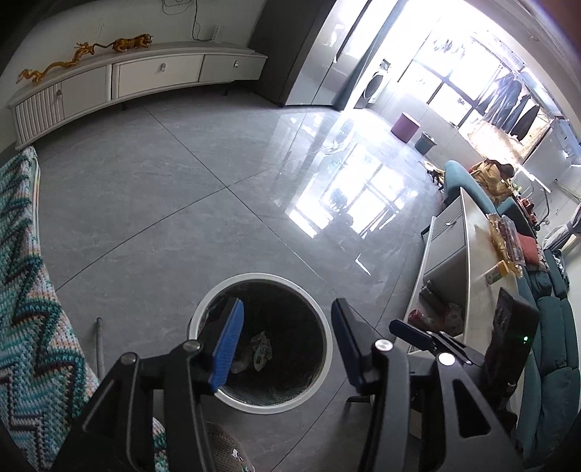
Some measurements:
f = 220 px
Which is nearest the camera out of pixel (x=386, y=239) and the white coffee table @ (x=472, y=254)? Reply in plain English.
The white coffee table @ (x=472, y=254) sits closer.

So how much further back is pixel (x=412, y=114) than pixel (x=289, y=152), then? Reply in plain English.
Approximately 1.503m.

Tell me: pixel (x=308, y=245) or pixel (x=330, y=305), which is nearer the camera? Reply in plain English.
Pixel (x=330, y=305), it seems.

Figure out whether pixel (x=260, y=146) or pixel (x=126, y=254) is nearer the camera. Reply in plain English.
Pixel (x=126, y=254) is nearer.

